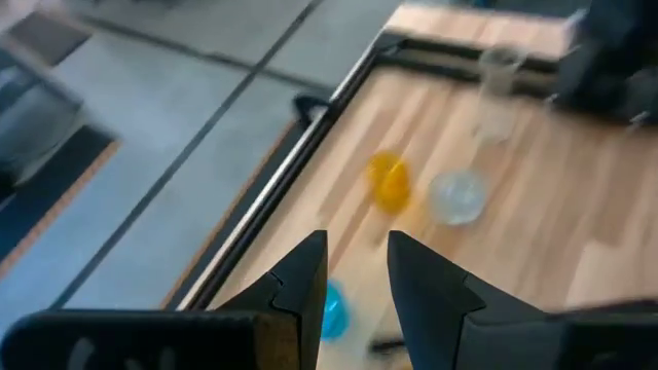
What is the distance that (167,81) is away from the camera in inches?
94.66

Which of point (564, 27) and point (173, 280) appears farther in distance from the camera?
point (173, 280)

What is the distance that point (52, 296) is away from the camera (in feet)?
5.53

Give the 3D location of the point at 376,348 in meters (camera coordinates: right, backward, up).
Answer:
(0.056, -0.407, -0.198)

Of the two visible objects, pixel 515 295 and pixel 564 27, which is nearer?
pixel 515 295

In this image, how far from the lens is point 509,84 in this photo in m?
0.43

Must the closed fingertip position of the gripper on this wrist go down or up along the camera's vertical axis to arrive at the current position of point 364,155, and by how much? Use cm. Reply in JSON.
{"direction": "up", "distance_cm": 7.3}

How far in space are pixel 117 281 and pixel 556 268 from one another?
1849 mm

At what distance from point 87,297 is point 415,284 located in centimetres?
203.9

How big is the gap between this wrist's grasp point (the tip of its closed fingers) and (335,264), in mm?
378

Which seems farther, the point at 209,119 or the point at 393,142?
the point at 209,119

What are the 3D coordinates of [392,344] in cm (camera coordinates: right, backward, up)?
(7.4, -40.5, -19.1)

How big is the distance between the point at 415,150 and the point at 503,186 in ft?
0.46

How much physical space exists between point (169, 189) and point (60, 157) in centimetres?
104.5

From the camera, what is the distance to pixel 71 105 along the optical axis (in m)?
2.51

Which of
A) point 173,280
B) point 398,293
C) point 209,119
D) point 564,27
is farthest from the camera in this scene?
point 209,119

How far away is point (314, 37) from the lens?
2.23 meters

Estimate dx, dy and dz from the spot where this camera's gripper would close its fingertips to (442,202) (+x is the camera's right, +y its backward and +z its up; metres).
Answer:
(0.133, -0.319, 0.000)

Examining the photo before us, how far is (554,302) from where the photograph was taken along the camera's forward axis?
38.5 centimetres

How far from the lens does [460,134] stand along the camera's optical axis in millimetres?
531

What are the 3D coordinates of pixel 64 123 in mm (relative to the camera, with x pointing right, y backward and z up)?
(-1995, -2462, 480)

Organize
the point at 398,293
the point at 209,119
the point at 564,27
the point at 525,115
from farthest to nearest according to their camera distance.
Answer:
the point at 209,119
the point at 564,27
the point at 525,115
the point at 398,293

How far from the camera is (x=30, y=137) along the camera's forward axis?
2.39 metres

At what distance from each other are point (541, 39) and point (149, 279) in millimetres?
1750

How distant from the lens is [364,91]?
0.63 metres

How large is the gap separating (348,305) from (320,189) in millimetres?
190

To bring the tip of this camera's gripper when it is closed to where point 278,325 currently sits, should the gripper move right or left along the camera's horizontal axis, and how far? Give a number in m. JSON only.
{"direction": "left", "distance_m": 0.017}
